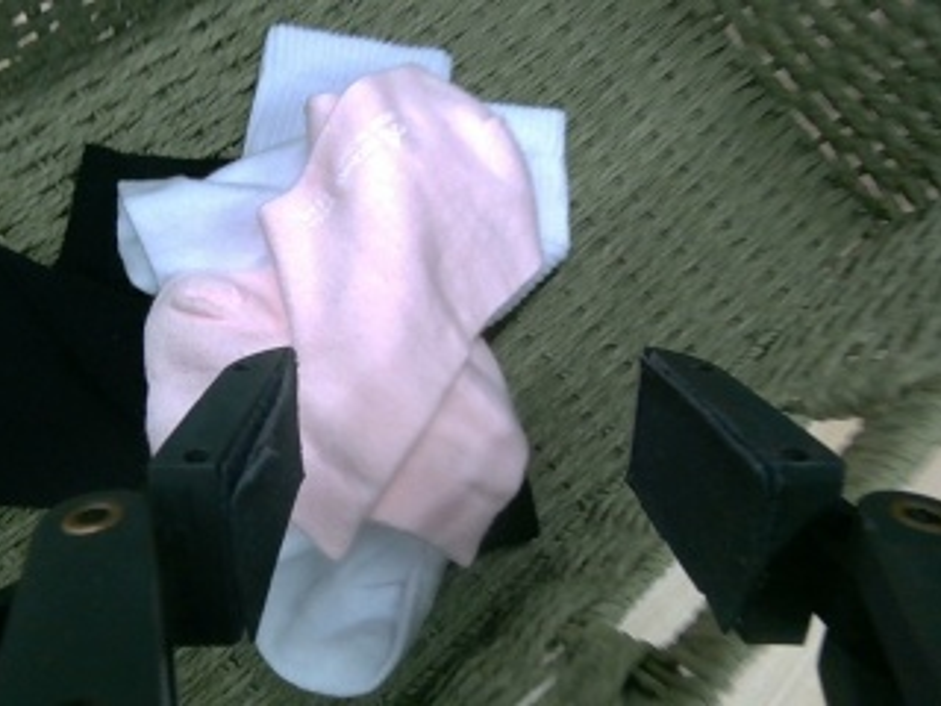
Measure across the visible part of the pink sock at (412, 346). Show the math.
Real size ≈ 12.1 cm
Opposite edges: (383, 73), (429, 497)
Apparent size = √((429 - 383)² + (497 - 73)²) = 426 px
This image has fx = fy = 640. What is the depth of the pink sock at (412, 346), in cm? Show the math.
Distance from the camera = focal length × real size / apparent size = 640 × 12.1 / 426 = 18.2 cm
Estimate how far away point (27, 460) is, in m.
0.193
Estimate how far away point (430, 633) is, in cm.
21.1
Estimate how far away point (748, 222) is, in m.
0.265
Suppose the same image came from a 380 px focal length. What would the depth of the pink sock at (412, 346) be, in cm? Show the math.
Distance from the camera = focal length × real size / apparent size = 380 × 12.1 / 426 = 10.8 cm
